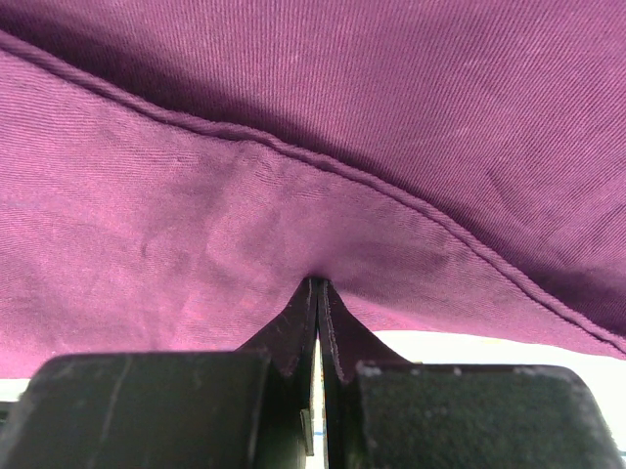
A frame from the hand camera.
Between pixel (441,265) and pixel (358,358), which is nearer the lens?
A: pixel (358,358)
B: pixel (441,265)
A
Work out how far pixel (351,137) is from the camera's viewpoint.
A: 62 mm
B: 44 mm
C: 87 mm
C
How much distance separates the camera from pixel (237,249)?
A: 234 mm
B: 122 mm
B
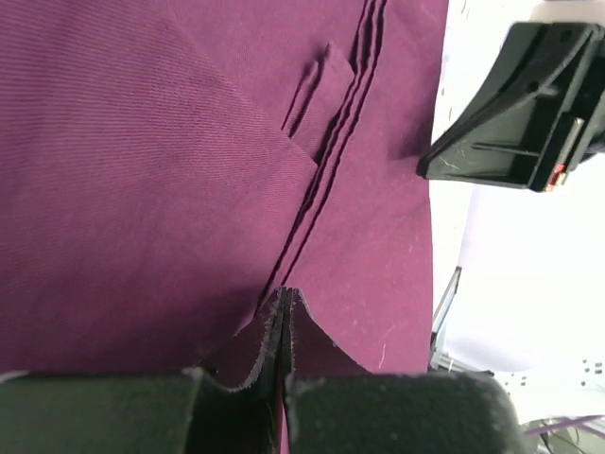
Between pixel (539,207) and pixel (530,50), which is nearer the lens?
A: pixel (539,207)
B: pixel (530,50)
B
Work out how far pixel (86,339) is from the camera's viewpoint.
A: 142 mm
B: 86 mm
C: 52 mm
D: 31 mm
B
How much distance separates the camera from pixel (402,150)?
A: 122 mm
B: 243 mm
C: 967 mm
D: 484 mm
B
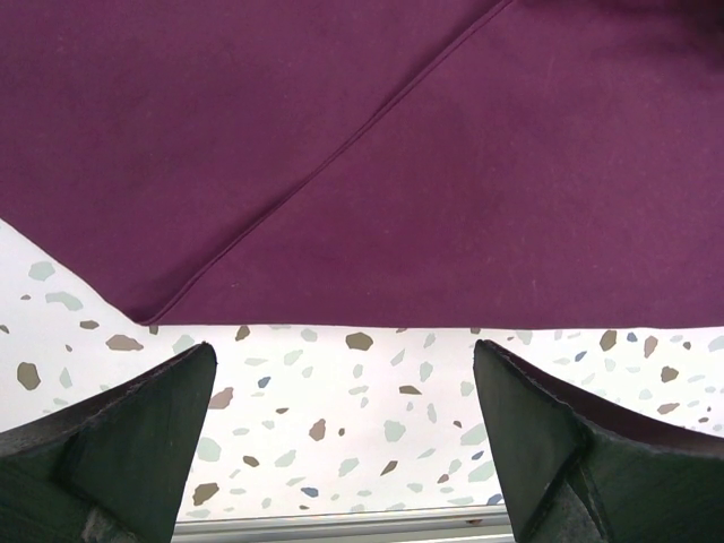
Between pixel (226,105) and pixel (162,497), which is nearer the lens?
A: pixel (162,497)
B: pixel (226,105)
A
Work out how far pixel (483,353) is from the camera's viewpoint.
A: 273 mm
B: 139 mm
B
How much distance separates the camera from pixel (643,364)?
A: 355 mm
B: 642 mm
A
